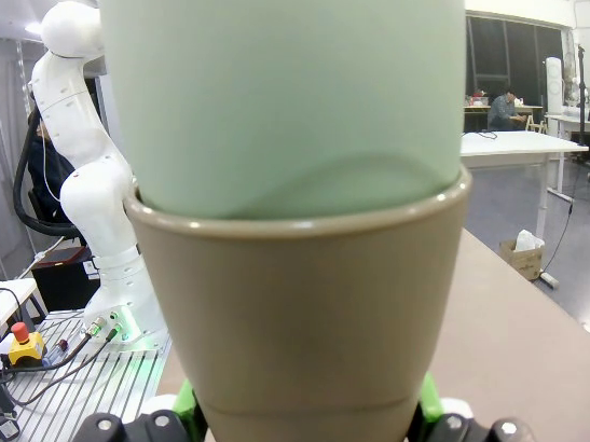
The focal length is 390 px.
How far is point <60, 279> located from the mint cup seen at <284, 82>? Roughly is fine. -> It's about 240 centimeters.
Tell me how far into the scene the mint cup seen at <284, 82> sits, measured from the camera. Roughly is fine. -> About 6 centimeters.
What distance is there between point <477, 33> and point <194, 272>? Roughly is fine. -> Roughly 719 centimeters in a straight line.
